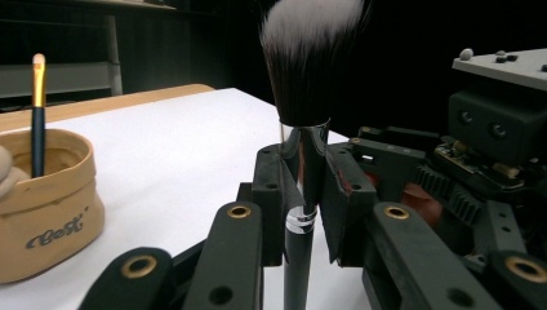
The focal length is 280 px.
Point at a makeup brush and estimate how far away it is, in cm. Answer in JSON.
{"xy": [310, 29], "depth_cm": 7.0}
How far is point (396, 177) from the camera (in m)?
0.18
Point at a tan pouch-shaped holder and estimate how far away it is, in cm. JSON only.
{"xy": [52, 207], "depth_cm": 17.8}
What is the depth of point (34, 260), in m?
0.18
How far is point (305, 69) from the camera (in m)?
0.07
